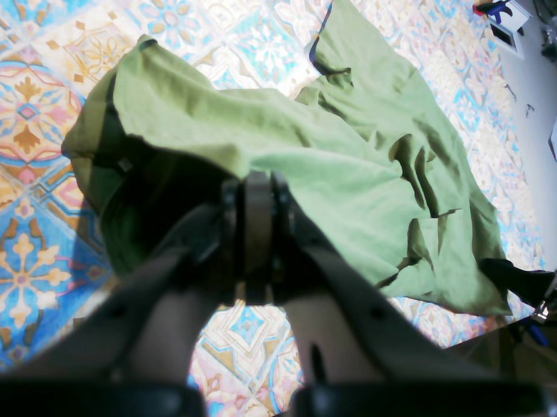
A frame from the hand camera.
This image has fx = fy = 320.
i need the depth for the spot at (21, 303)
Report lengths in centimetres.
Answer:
21.4 centimetres
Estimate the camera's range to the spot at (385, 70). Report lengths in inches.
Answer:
21.2 inches
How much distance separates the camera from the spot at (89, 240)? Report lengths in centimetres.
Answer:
24.6 centimetres
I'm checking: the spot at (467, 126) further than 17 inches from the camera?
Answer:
Yep
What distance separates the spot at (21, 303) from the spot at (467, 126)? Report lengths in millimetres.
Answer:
777 millimetres
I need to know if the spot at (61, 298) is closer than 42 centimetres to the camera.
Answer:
Yep
